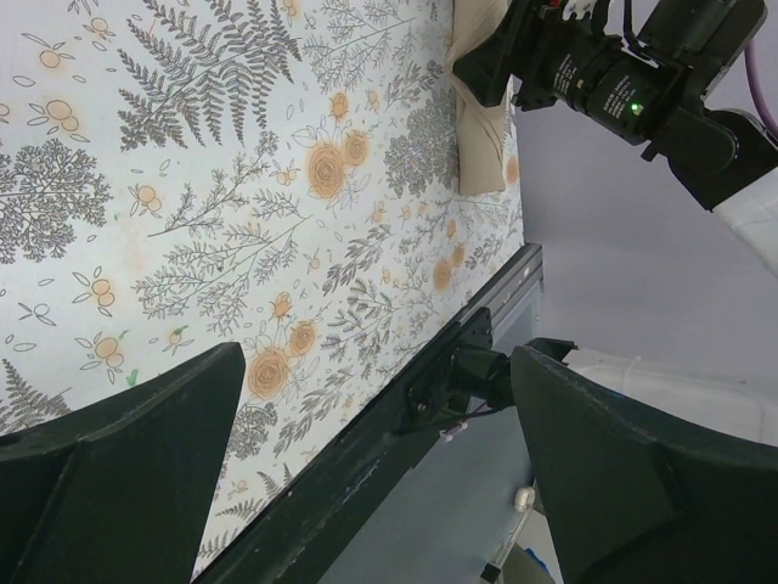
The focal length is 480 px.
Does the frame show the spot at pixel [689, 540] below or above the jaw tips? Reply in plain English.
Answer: In the frame, the spot at pixel [689, 540] is below the jaw tips.
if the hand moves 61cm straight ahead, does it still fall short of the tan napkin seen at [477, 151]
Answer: nope
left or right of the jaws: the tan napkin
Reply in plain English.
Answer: Aligning the TCP with the tan napkin requires a shift to the right.
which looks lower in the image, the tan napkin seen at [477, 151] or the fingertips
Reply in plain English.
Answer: In the image, the fingertips appear lower than the tan napkin seen at [477, 151].
